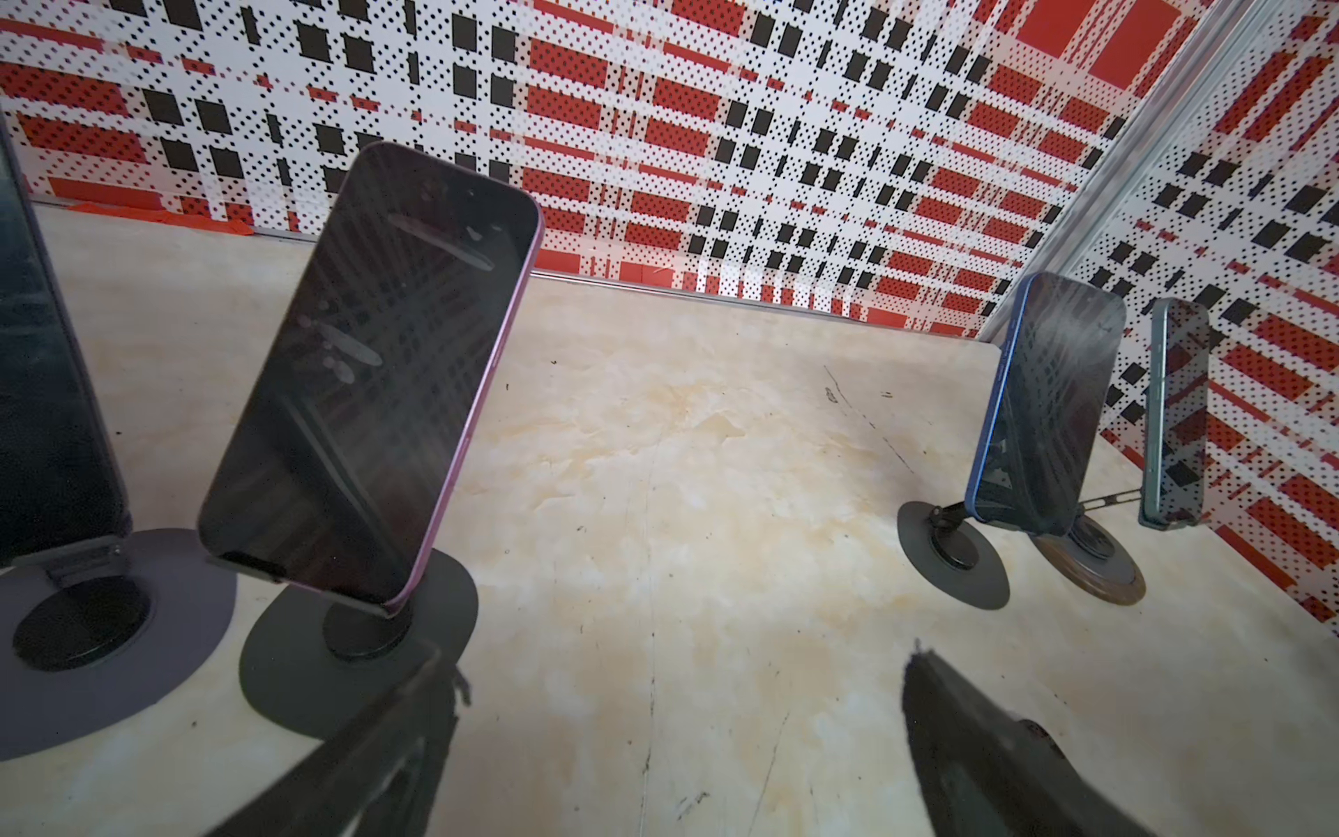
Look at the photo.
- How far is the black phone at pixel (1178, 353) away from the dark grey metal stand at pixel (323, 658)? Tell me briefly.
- Roughly 21.1 inches.
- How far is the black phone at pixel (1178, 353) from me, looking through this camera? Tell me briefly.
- Estimated at 13.1 inches.
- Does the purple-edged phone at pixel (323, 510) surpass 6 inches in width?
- no
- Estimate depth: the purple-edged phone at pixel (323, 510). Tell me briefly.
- 6.2 inches or so.
